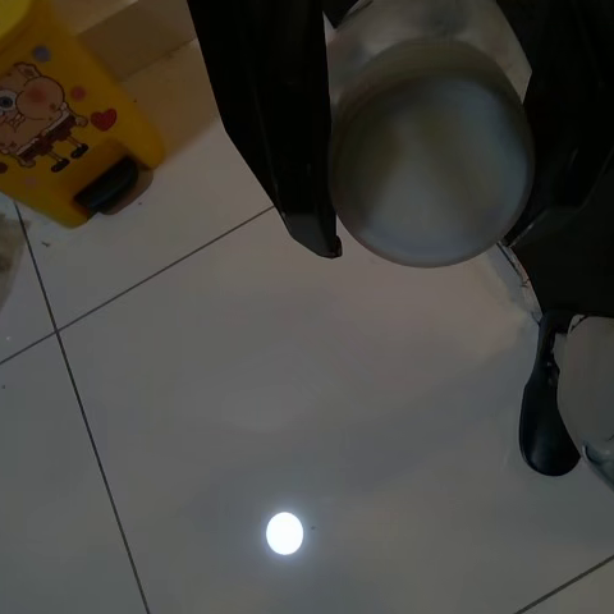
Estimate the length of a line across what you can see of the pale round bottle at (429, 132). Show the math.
True size ≈ 3.3 cm
Endpoints: (332, 134), (530, 131)
Size in the image = sqrt((530 - 332)^2 + (134 - 131)^2) = 198 px
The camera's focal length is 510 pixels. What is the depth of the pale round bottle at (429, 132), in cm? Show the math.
Depth = focal length * true size / size in the image = 510 * 3.3 / 198 = 8.5 cm
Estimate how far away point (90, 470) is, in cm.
63.0
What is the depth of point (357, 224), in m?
0.094
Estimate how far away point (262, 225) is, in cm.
65.3
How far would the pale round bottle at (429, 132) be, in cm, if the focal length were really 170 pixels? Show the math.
Depth = focal length * true size / size in the image = 170 * 3.3 / 198 = 2.8 cm
